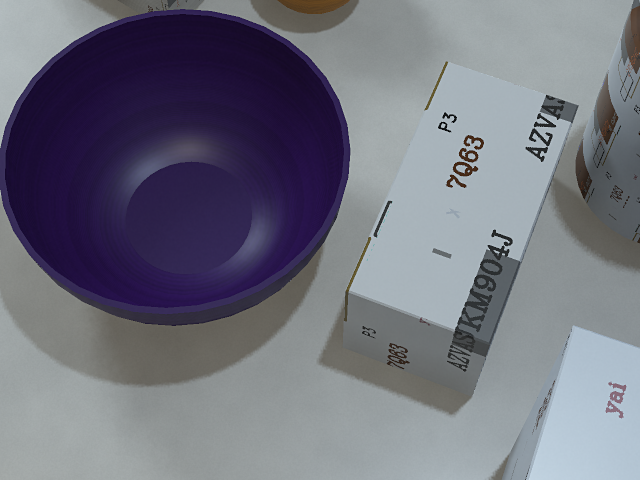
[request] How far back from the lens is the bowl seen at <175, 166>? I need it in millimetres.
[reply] 627 millimetres
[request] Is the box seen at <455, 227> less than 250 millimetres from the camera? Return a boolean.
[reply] False
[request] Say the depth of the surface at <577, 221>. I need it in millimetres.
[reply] 617 millimetres
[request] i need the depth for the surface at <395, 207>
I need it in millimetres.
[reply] 543 millimetres
